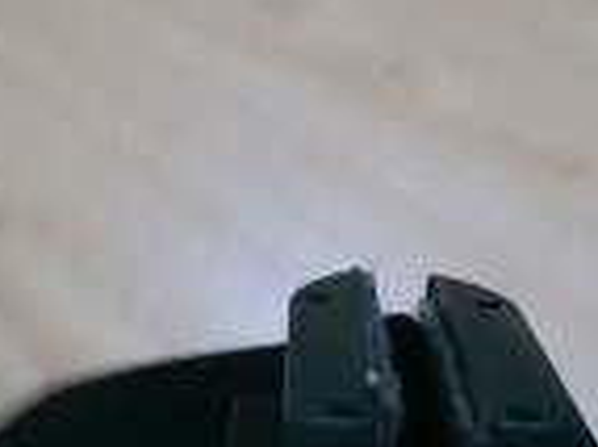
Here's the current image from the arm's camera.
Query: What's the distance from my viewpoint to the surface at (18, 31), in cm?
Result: about 24.1cm
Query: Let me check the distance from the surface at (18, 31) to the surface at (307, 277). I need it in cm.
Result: about 10.8cm
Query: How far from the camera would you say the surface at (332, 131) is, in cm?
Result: about 21.5cm
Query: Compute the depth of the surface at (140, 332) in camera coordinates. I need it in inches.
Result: about 7.2in
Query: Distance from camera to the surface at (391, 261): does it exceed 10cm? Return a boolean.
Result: true
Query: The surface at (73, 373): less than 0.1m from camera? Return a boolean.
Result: false
